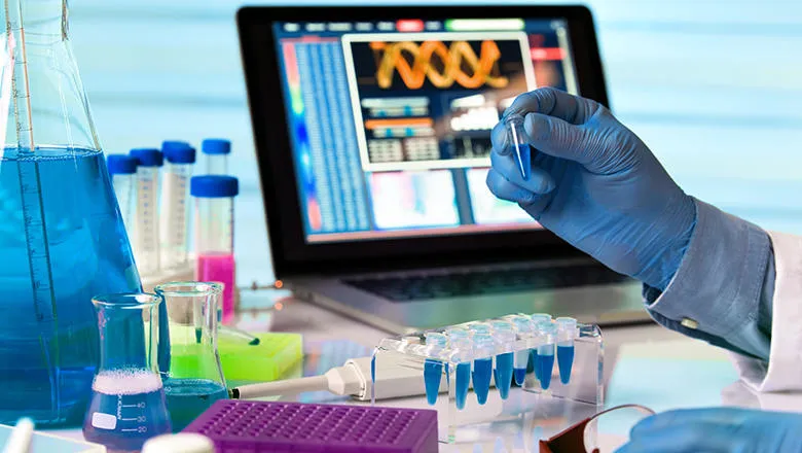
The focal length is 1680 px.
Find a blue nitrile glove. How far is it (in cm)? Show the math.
Location: (594, 185)
Opposite edges: (506, 111), (681, 259)
Apparent size = sqrt((681 - 506)**2 + (259 - 111)**2) = 229 px
Physical size ~ 16.0 cm
Distance from the camera = focal length * physical size / apparent size = 1680 * 16.0 / 229 = 117.4 cm
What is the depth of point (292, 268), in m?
1.397
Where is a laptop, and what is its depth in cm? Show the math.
Location: (413, 160)
Opposite edges: (268, 8), (602, 323)
Apparent size = sqrt((602 - 268)**2 + (323 - 8)**2) = 459 px
Physical size ~ 39.2 cm
Distance from the camera = focal length * physical size / apparent size = 1680 * 39.2 / 459 = 143.5 cm
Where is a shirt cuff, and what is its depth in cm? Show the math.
Location: (716, 280)
Opposite edges: (691, 334), (742, 220)
Apparent size = sqrt((742 - 691)**2 + (334 - 220)**2) = 125 px
Physical size ~ 8.7 cm
Distance from the camera = focal length * physical size / apparent size = 1680 * 8.7 / 125 = 116.9 cm
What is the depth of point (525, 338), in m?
1.054
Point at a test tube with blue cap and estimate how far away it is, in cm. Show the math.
Location: (216, 234)
Opposite edges: (211, 175), (224, 323)
Apparent size = sqrt((224 - 211)**2 + (323 - 175)**2) = 149 px
Physical size ~ 11.9 cm
Distance from the camera = focal length * physical size / apparent size = 1680 * 11.9 / 149 = 134.2 cm
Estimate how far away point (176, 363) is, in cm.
101.8
